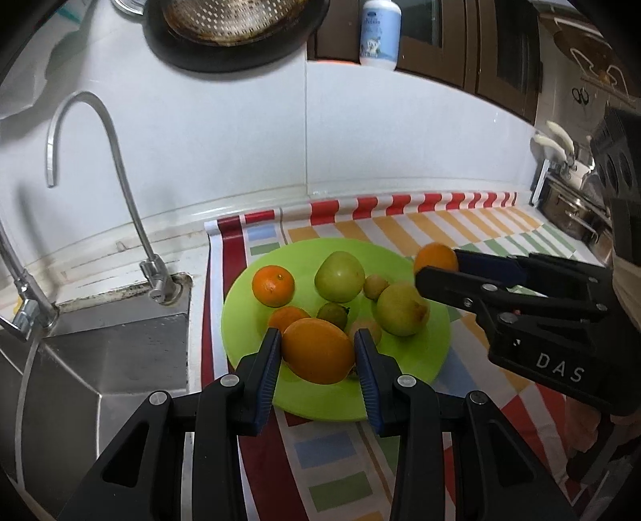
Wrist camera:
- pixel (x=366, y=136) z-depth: 32.6cm.
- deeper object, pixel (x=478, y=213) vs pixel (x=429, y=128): Pixel (x=478, y=213).
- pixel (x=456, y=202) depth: 43.4cm.
